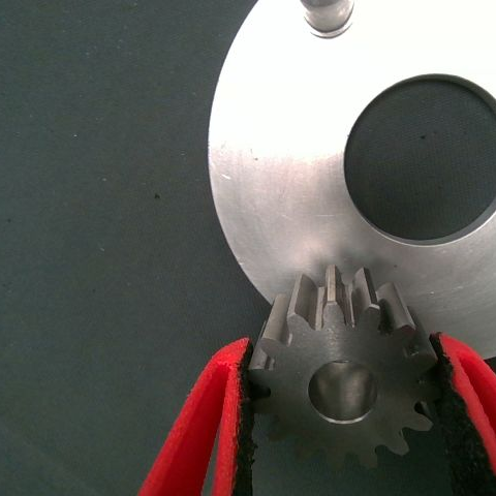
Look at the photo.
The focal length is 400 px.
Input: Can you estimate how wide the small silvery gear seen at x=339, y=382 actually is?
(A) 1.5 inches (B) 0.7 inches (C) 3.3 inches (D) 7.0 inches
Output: A
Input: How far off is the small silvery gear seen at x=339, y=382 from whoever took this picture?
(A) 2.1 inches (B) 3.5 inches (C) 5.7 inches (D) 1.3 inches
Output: B
